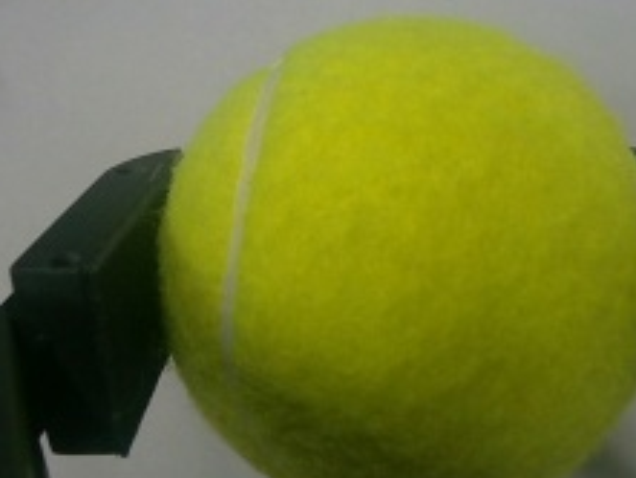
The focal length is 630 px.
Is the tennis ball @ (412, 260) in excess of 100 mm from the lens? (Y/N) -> N
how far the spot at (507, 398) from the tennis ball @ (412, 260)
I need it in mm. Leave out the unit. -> 18
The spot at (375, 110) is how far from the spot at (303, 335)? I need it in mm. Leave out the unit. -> 26
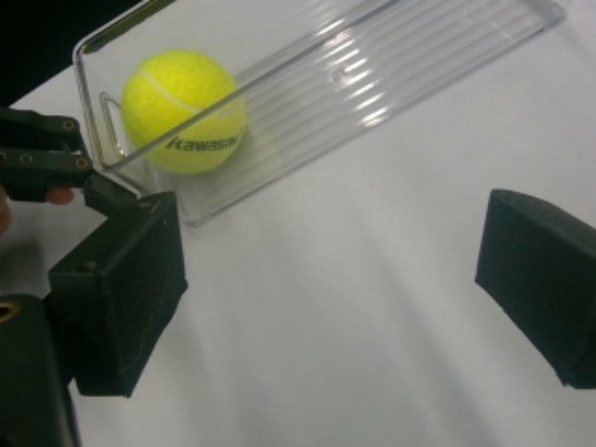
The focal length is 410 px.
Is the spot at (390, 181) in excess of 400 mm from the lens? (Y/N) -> N
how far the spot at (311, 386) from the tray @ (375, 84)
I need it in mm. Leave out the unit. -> 177
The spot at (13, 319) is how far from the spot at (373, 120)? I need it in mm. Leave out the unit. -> 211
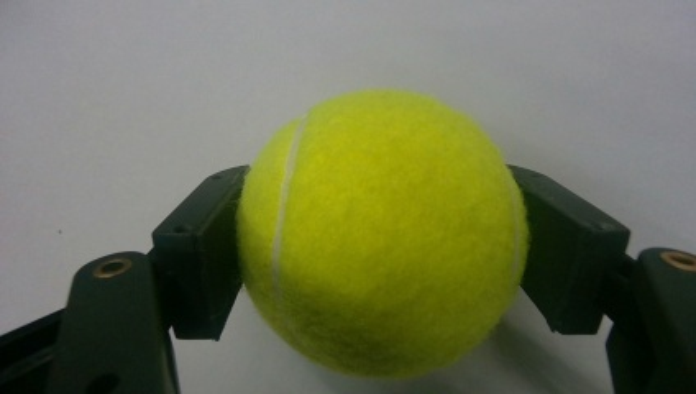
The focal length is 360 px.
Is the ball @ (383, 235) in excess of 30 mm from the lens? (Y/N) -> Y
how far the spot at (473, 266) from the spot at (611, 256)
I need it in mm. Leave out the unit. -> 27
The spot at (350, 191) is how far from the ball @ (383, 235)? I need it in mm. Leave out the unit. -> 10
